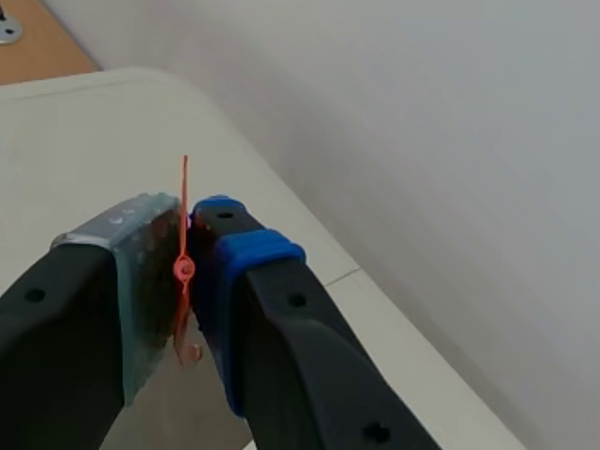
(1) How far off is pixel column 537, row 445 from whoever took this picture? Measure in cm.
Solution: 65.3 cm from the camera.
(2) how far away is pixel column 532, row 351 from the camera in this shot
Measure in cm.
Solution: Roughly 62.1 cm.
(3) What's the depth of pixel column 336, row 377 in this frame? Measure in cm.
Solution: Maybe 7.4 cm.
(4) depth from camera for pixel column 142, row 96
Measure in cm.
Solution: Its depth is about 57.5 cm.
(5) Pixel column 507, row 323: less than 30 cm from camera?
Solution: No
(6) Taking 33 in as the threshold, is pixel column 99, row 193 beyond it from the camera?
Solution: No
